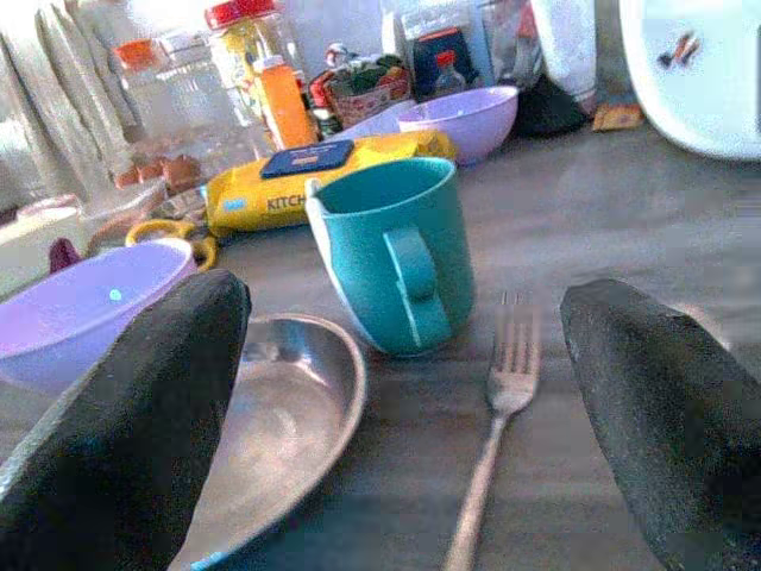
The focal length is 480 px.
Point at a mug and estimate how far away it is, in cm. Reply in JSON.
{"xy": [387, 225], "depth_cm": 20.8}
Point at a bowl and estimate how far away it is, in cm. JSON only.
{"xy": [477, 118], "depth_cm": 47.2}
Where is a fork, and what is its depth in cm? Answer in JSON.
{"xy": [514, 369], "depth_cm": 22.3}
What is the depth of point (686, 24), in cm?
34.5
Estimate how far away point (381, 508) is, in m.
0.179
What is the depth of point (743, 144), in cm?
31.4
